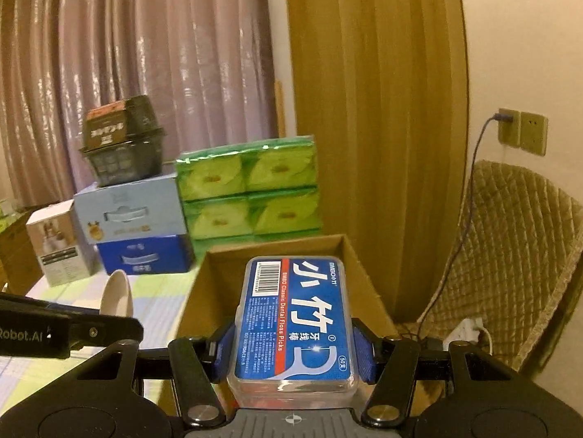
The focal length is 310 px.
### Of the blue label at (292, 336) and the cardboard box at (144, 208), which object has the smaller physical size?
blue label

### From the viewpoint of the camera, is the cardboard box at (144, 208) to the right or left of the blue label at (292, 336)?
left

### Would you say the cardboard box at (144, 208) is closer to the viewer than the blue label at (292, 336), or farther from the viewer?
farther

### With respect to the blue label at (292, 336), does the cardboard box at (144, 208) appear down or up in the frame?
up

